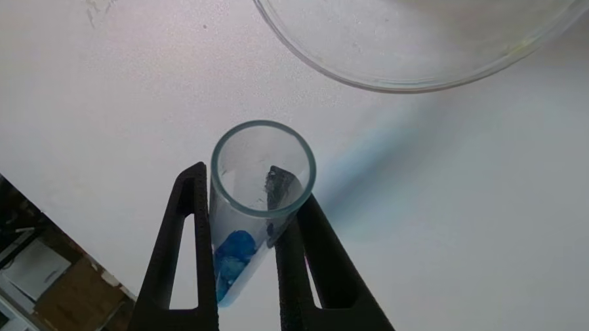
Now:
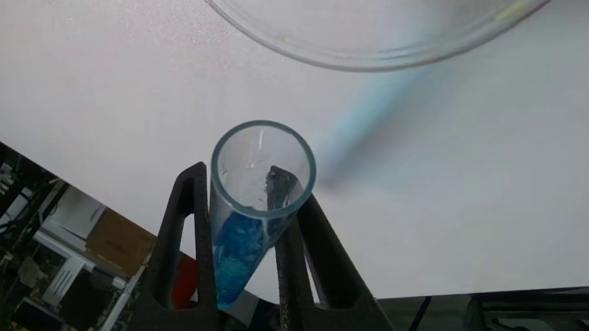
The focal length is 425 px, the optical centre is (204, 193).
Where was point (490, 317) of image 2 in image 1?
out of view
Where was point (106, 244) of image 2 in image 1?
[56, 309]
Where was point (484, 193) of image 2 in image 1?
[466, 254]
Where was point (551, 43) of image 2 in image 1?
[536, 109]
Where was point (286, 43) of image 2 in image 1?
[323, 61]
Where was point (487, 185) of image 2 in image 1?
[470, 246]
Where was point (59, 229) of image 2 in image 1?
[9, 286]
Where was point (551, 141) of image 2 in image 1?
[531, 204]
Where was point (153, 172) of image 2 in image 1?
[143, 211]
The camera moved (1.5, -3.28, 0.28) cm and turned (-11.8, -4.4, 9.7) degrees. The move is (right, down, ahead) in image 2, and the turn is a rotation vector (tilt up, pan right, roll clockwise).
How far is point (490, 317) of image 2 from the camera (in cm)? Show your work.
Same point in image 1: out of view, so can't triangulate
Depth by eye ~ 28.3 cm
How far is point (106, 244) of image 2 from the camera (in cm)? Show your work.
Same point in image 1: (56, 309)
Lens distortion: small
With the camera's turn undone = (56, 309) rotated by (11.8, 4.4, -9.7) degrees = (110, 237)
Parallax in y = 237 - 244 = -7 px, too small to triangulate
Depth by eye ~ 244.6 cm
